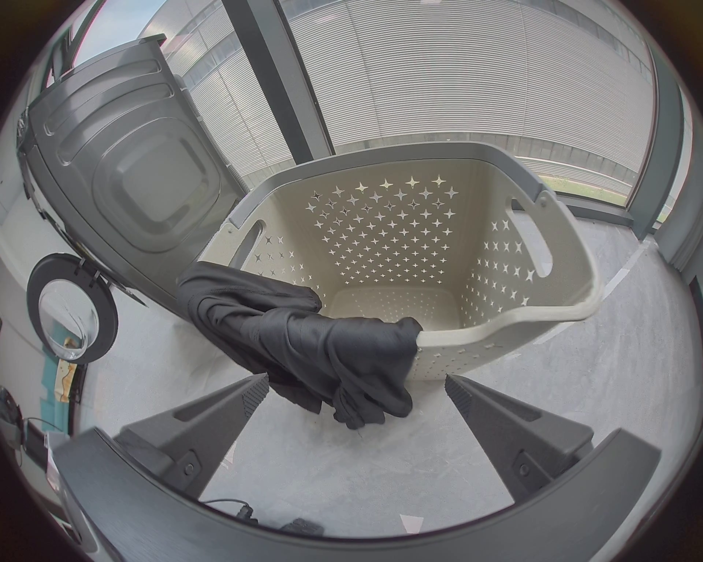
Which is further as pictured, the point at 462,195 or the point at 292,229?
the point at 292,229

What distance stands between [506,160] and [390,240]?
24.0 cm

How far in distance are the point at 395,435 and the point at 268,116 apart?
0.994 meters

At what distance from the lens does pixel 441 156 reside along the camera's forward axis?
221 millimetres

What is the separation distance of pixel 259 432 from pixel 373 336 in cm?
48.9

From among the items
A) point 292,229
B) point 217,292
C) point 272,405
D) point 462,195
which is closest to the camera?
point 217,292

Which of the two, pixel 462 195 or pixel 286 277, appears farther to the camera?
pixel 286 277

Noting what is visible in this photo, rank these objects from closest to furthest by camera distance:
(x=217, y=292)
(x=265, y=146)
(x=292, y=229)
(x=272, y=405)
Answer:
(x=217, y=292) < (x=292, y=229) < (x=272, y=405) < (x=265, y=146)

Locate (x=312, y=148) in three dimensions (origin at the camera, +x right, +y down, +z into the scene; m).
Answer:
(-0.118, -0.399, 0.495)

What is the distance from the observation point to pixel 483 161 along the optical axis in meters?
0.196

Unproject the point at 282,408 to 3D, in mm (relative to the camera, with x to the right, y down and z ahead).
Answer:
(-169, 314, 395)

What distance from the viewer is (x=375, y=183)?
0.278 meters

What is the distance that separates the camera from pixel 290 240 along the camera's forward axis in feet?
1.159

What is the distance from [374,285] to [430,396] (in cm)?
30.1

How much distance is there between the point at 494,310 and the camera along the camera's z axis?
0.763 feet

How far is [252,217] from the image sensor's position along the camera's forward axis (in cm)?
27.2

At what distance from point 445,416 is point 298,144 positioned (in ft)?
2.536

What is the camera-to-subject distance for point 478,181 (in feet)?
0.720

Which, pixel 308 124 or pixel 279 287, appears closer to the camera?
pixel 279 287

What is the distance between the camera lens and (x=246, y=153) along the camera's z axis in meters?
0.642

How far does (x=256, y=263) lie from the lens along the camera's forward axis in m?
0.283

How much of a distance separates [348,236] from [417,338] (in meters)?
0.298

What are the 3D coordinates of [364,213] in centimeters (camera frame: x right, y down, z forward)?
(2.2, -12.0, 32.7)
